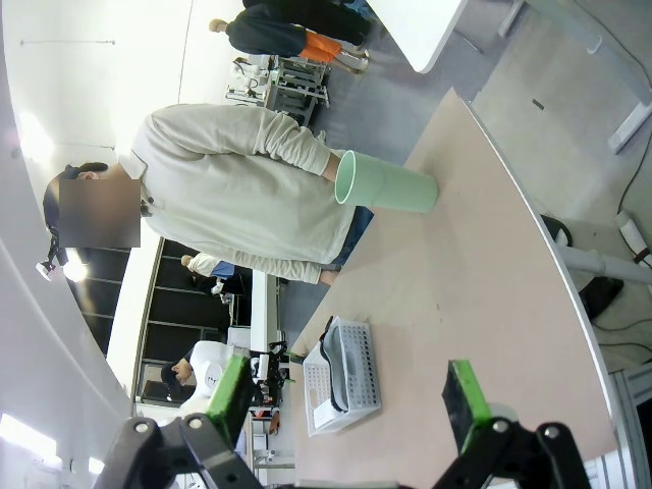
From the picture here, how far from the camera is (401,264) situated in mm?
686

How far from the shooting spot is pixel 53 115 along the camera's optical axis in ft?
12.90

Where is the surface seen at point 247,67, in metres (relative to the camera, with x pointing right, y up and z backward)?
(-1.208, 2.845, -5.056)

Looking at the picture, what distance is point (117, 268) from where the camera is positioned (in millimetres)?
5537

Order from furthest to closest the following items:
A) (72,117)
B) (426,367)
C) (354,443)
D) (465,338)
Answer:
(72,117), (354,443), (426,367), (465,338)

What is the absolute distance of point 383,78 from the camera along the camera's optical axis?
309.1 cm

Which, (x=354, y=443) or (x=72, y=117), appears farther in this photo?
(x=72, y=117)

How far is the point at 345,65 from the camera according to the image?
3.77m

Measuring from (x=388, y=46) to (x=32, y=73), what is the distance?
455.0 centimetres

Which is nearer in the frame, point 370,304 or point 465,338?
point 465,338

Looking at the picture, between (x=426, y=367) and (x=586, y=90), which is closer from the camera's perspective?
(x=426, y=367)

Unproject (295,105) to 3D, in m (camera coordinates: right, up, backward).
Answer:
(-0.441, 2.171, -5.083)

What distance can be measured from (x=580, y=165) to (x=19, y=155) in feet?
10.82

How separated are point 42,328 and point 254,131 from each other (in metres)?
2.56

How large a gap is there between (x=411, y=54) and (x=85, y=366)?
3731mm

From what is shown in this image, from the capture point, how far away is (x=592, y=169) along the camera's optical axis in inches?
43.57

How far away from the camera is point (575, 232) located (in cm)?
117.5

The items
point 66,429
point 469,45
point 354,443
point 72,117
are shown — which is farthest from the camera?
point 72,117

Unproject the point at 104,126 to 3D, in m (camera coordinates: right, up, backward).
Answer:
(-3.284, 1.881, -4.546)

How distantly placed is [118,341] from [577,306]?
636.7 centimetres

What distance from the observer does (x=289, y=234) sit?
95.8 cm

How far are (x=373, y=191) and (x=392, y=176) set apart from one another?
0.04m

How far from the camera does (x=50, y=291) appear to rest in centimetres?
239.1
